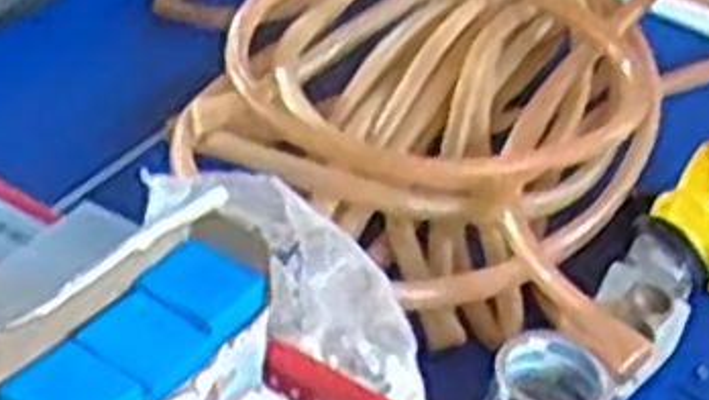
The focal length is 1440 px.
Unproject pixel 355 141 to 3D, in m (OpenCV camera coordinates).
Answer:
(0.001, -0.052, 1.284)

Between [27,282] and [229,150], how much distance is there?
0.376 meters

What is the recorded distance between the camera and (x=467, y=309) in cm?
123.1

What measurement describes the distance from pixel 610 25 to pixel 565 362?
0.512 metres

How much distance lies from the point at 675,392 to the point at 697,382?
26mm

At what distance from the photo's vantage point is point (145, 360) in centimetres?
85.9

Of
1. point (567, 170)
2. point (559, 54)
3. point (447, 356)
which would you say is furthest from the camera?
point (559, 54)

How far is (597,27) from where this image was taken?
59.00 inches

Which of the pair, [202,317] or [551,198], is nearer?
[202,317]

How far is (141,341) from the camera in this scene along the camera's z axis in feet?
2.846

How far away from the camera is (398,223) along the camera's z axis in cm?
126.2

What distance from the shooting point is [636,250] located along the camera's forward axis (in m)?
1.267

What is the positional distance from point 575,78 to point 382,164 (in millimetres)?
307

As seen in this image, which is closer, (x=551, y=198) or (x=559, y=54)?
(x=551, y=198)

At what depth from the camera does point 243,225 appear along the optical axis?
3.034 ft

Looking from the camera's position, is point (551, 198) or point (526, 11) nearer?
point (551, 198)

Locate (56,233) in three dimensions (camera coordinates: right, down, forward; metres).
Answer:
(-0.203, 0.023, 0.993)

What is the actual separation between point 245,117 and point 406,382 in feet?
1.134

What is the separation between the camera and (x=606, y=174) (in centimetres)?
138.2

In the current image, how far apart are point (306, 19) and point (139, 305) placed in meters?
0.638

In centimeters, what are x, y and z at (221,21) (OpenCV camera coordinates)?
(-14.0, -18.8, 153.0)

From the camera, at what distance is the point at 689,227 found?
1.292 meters

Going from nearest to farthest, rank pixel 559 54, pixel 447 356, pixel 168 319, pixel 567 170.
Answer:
pixel 168 319
pixel 447 356
pixel 567 170
pixel 559 54
